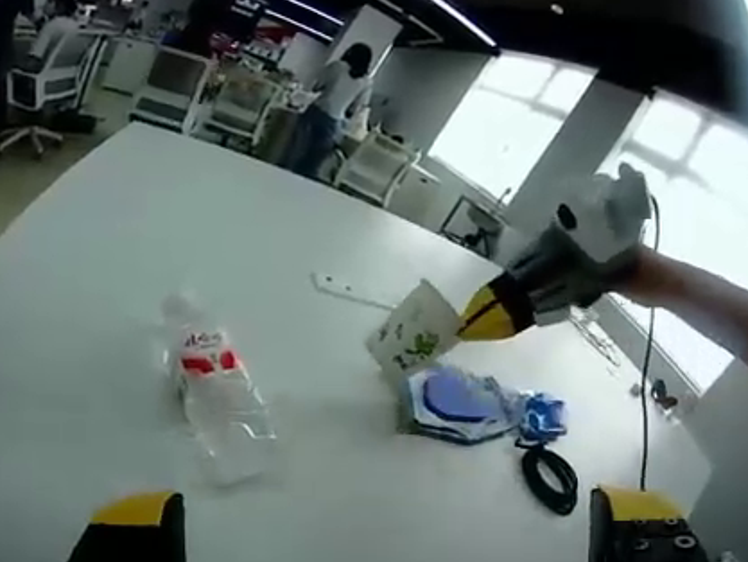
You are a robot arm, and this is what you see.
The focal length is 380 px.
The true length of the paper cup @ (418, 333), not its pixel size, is 3.3 inches.
